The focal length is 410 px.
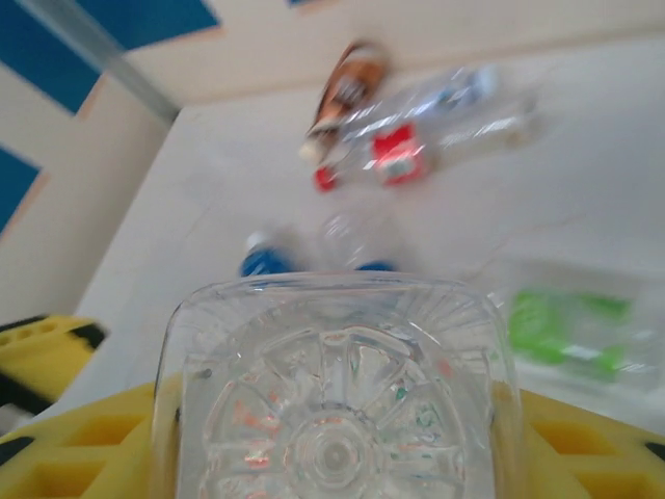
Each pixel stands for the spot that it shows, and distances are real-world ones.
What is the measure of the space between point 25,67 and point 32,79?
1.8 centimetres

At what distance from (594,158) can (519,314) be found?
0.636 feet

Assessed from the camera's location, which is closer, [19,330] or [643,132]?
[19,330]

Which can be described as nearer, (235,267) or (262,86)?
(235,267)

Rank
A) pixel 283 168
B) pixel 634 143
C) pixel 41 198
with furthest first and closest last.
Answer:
1. pixel 41 198
2. pixel 283 168
3. pixel 634 143

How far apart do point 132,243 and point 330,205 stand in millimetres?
369

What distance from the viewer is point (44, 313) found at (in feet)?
2.21

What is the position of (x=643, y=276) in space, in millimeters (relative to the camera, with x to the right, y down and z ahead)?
(253, 21, 327)

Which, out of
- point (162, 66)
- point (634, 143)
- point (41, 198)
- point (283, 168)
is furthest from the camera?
point (162, 66)

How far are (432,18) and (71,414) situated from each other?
534 mm

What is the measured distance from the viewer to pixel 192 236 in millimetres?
609

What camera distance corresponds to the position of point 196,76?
0.71 meters

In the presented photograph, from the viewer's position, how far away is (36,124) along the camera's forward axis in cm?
64.3

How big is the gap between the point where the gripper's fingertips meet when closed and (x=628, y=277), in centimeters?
34.0

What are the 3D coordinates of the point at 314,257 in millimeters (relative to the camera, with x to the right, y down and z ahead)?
(-19, 9, 488)

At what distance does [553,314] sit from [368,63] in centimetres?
38.3

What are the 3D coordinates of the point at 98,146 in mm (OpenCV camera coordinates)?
(-417, -186, 728)

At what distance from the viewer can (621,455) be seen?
6.0cm

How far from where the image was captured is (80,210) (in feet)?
2.33

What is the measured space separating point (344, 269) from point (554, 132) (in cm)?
26.2

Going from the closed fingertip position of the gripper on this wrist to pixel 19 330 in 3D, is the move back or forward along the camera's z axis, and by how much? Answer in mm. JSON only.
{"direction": "forward", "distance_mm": 152}

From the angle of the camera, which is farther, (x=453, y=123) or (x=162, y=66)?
(x=162, y=66)

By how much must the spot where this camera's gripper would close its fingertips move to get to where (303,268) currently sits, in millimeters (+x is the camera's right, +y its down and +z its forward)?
(-33, -11, 394)

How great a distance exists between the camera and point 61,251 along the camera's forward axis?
0.69 m

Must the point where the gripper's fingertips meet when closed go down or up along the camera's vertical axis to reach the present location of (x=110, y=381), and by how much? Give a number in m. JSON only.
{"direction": "down", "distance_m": 0.146}

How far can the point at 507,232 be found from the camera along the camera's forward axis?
15.52 inches

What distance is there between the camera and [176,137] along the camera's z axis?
2.493ft
